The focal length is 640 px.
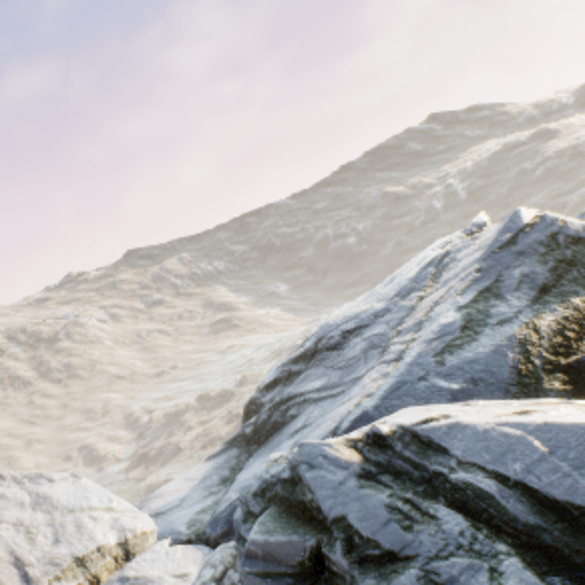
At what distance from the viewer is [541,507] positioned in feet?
26.5

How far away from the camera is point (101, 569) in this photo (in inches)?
534

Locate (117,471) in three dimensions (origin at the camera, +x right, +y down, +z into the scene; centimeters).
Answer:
(-2169, 2207, 7534)

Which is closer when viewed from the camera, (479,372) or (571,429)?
(571,429)

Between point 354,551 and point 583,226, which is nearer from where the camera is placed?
point 354,551

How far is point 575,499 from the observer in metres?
7.91

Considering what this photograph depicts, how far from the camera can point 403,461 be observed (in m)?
9.06

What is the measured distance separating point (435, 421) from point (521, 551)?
6.77 ft

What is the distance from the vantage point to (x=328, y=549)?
853cm

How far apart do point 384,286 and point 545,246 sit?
206 inches

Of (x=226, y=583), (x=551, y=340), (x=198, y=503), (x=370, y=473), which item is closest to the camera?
(x=370, y=473)

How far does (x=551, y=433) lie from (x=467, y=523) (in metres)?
1.58

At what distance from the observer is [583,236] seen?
15414 millimetres

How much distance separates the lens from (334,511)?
8652 mm

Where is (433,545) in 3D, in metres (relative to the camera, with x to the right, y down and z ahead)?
(1.55, 3.00, 7.93)

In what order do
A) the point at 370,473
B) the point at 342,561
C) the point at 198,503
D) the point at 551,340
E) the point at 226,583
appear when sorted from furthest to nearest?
the point at 198,503, the point at 551,340, the point at 226,583, the point at 370,473, the point at 342,561

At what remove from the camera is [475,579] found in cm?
750

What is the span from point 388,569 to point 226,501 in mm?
6681

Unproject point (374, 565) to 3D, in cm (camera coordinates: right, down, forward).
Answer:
(92, 337, 812)

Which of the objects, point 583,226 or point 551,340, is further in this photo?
point 583,226

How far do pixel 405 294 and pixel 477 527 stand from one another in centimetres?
931

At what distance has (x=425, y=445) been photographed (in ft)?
29.7

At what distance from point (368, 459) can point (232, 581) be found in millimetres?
3855
